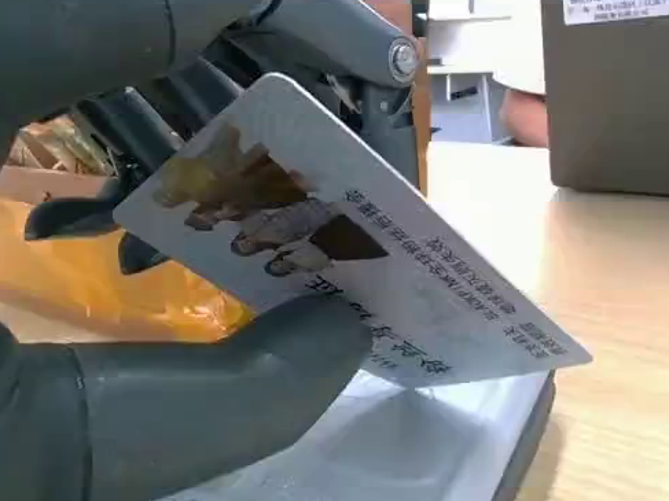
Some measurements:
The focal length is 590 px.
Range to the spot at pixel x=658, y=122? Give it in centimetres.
34.7cm.

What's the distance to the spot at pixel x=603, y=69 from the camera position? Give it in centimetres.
34.6cm.

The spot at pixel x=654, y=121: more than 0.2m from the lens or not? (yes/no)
Yes.

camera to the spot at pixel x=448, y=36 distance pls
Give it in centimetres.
260.8cm.

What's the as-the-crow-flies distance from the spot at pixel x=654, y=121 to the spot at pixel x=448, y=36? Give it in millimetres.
2444mm.

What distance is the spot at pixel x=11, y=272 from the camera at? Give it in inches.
11.1in.

